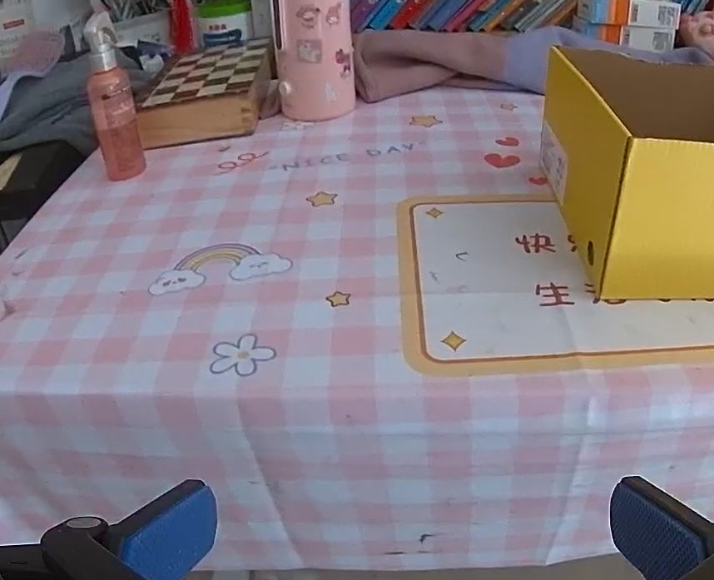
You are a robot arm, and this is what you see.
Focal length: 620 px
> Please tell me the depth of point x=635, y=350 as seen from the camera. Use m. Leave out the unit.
0.351
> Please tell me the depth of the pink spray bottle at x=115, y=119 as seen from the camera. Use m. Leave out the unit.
0.563
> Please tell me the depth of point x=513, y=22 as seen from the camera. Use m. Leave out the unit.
0.846
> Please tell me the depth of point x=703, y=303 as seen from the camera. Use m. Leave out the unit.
0.383
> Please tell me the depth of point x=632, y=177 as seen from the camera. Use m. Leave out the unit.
0.336
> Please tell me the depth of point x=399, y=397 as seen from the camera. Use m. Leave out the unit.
0.341
